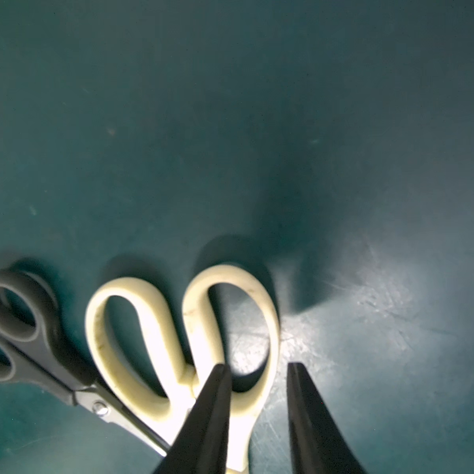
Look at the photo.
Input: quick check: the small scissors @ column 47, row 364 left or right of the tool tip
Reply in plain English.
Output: Left for the small scissors @ column 47, row 364.
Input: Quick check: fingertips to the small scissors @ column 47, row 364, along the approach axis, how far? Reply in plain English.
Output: That'd be 2.3 cm.
